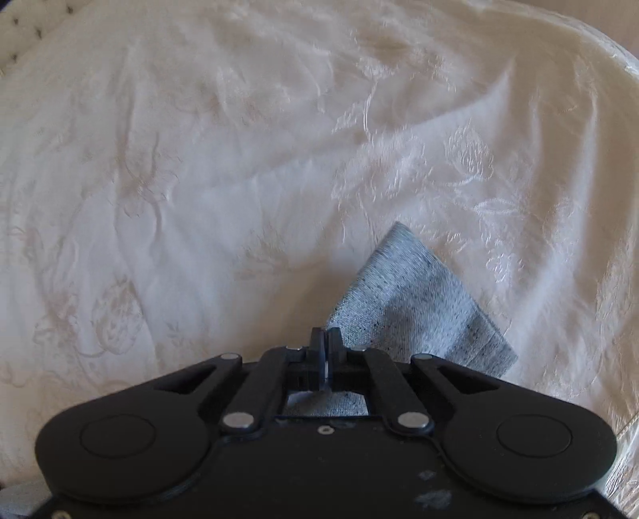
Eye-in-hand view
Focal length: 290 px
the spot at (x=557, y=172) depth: 0.221 m
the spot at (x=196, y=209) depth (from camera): 0.233 m
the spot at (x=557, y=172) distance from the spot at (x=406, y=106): 0.172 m
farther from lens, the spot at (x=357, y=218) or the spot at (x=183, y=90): the spot at (x=183, y=90)
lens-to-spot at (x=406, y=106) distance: 0.273 m
